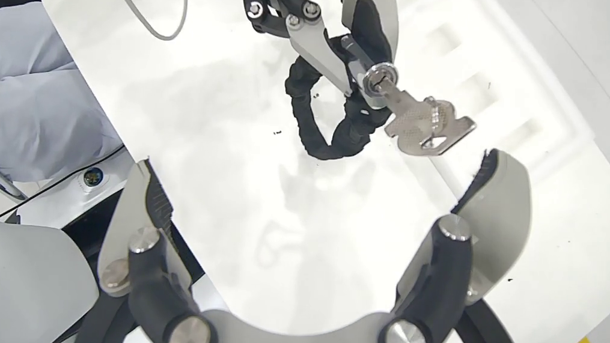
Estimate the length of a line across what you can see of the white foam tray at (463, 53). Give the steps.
True span ≈ 31.3 cm
Opposite edges: (415, 2), (535, 182)
Span in pixels = √((535 − 415)² + (182 − 2)²) = 216 px
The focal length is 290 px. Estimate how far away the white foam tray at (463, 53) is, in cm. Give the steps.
Depth = focal length × true span / span in pixels = 290 × 31.3 / 216 = 42.0 cm
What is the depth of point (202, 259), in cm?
43.6
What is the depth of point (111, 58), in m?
0.465
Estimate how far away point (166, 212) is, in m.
0.104
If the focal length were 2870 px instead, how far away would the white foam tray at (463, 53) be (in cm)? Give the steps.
Depth = focal length × true span / span in pixels = 2870 × 31.3 / 216 = 415.9 cm
